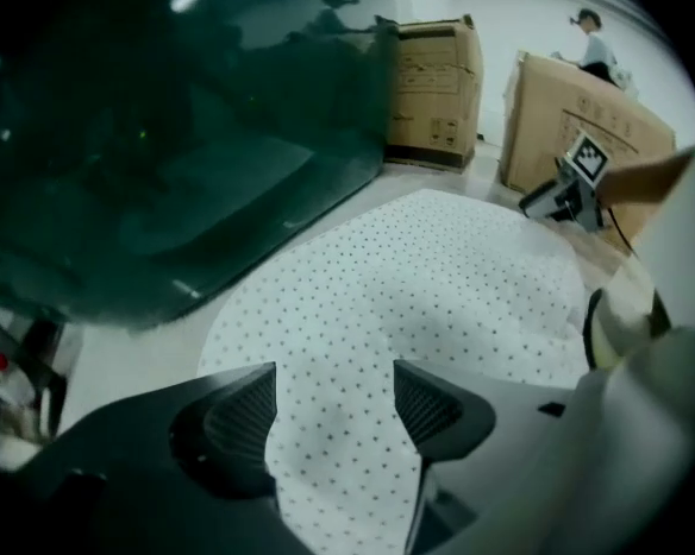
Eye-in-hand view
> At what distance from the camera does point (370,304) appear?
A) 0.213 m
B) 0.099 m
A) 0.213 m
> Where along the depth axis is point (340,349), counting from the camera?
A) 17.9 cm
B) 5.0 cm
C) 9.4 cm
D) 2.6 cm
A) 17.9 cm
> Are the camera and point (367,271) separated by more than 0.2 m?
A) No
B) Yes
B) Yes
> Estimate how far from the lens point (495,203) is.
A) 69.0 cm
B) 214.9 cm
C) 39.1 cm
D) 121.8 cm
C) 39.1 cm
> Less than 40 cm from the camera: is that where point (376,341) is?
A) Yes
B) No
A) Yes
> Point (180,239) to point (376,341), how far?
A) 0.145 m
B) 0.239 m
B) 0.239 m
